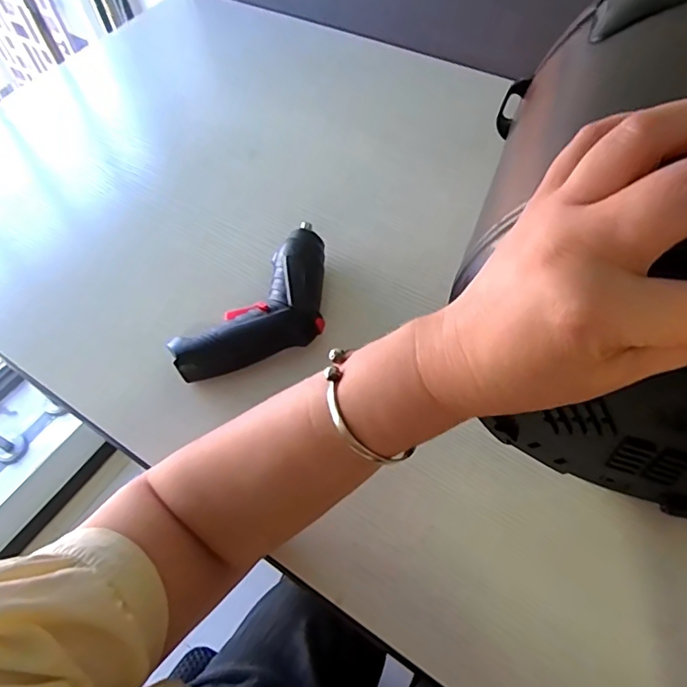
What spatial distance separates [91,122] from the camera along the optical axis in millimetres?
919

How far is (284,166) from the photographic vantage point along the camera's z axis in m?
1.144

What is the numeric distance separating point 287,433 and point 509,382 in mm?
118

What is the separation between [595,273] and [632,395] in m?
0.147

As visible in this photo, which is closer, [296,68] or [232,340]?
[232,340]

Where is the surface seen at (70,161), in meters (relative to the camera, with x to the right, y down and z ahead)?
(-0.476, -0.317, 0.922)

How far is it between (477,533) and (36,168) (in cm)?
90.0

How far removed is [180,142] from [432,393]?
0.951 meters

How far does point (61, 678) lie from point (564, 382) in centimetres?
23.2

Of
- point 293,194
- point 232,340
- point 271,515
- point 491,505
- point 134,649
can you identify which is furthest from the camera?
point 293,194

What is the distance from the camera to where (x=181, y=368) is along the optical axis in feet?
1.387

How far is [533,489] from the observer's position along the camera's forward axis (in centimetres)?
36.5

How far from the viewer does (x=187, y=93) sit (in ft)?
3.141

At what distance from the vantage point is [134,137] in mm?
946

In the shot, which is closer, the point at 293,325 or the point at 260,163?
the point at 293,325

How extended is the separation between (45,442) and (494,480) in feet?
3.434

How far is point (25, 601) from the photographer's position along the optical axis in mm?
220

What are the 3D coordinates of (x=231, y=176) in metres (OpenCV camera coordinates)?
(-0.232, -0.347, 1.097)

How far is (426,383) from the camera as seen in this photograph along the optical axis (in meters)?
0.217

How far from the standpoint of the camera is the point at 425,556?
356 mm

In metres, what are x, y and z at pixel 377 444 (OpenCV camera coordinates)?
(0.016, 0.047, 0.243)

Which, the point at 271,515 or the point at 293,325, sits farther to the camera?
the point at 293,325

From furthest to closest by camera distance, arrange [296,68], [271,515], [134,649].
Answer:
[296,68], [271,515], [134,649]
